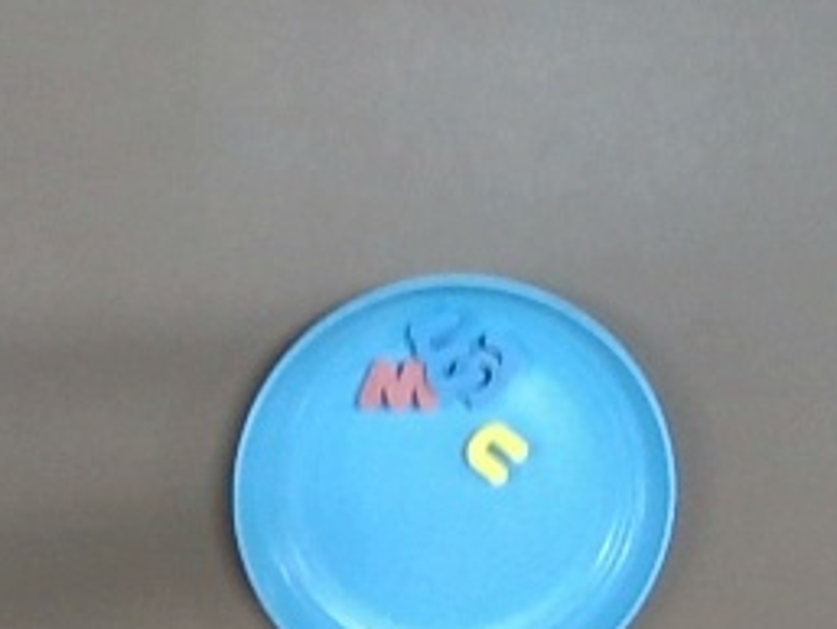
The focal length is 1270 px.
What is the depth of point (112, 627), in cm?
58.5
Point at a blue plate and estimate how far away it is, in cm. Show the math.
Pixel: (457, 483)
Edges: (236, 493), (675, 493)
Apparent span = 675 - 236 = 439 px
Actual span ~ 19.8 cm
Distance from the camera = focal length * actual span / apparent span = 1270 * 19.8 / 439 = 57.3 cm
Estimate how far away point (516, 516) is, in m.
0.584
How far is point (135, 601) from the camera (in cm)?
58.4
